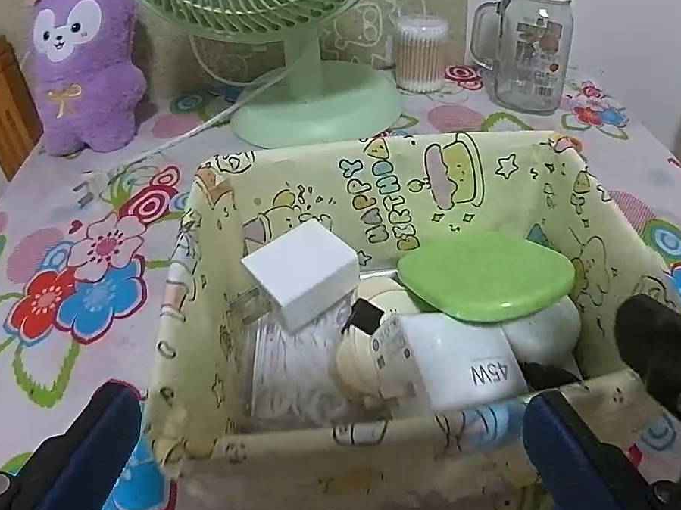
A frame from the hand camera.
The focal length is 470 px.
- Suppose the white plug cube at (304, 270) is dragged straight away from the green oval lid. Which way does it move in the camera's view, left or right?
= left
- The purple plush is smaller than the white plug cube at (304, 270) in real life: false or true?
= false
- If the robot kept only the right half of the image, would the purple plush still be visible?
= no
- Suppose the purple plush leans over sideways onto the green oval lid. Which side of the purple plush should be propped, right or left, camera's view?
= right
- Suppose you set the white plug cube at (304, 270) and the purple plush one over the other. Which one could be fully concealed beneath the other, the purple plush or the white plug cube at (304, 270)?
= the white plug cube
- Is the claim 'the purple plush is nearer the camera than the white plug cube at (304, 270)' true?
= no
